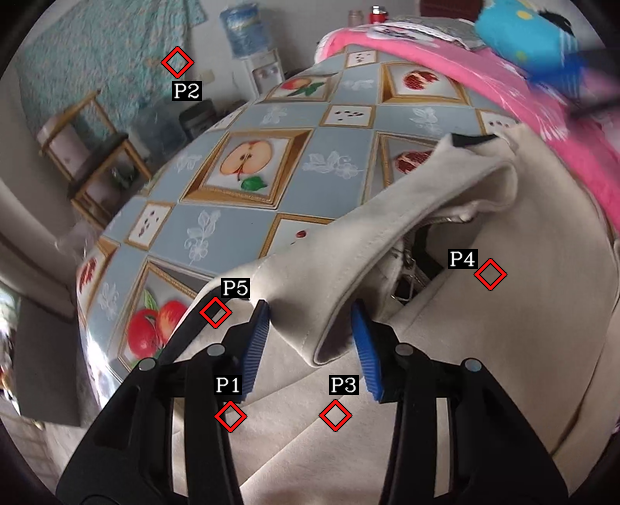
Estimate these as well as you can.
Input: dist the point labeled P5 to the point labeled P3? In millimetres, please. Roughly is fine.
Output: 110 millimetres
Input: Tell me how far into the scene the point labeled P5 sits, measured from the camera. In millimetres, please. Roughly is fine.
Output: 161 millimetres
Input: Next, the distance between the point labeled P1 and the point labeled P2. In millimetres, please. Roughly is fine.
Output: 1774 millimetres
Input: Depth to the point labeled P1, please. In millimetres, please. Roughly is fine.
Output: 118 millimetres
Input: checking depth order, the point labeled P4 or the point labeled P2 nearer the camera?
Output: The point labeled P4
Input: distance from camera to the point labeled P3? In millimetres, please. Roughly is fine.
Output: 104 millimetres
